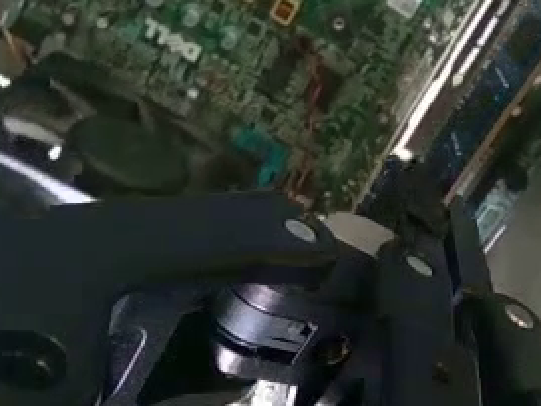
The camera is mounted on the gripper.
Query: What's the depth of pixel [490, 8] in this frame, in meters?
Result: 0.28 m
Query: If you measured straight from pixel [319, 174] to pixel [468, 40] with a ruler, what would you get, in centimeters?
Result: 13 cm
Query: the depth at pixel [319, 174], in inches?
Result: 16 in
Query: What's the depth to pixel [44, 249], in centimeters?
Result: 9 cm
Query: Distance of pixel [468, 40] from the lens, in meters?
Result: 0.29 m
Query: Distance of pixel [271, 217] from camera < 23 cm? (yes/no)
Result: yes
